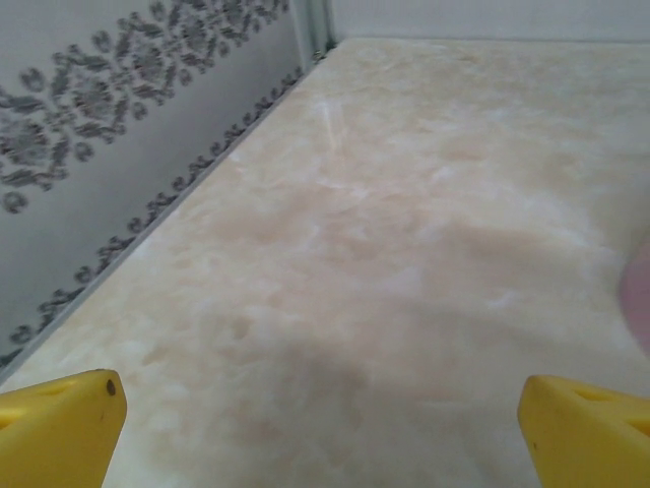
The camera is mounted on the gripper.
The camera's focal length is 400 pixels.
Question: which of the spot at pixel <337, 311> and the spot at pixel <477, 18> does the camera see from farther away
Format: JSON
Answer: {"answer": "spot at pixel <477, 18>"}

Question: At what distance from the camera does the spot at pixel <282, 42> appear (cm)? Format: JSON
Answer: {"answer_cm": 47.3}

Question: When you look at this photo, can you tell me which of the two, the spot at pixel <439, 431> or the spot at pixel <415, 208>, is positioned farther away from the camera that took it? Format: JSON
Answer: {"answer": "spot at pixel <415, 208>"}

Question: What distance separates the spot at pixel <556, 108> from the camera (cm)? Format: JSON
Answer: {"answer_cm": 30.2}

Question: Can you tell how far the spot at pixel <434, 122> is from the camera (cm)? Format: JSON
Answer: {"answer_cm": 31.6}

Question: So how far is the spot at pixel <415, 208> from the spot at pixel <337, 311> (cm)? Format: JSON
Answer: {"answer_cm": 8.9}

Question: How far apart, point to point, are the spot at pixel <282, 42> and the spot at pixel <434, 122> (cm)? Format: JSON
Answer: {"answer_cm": 25.2}

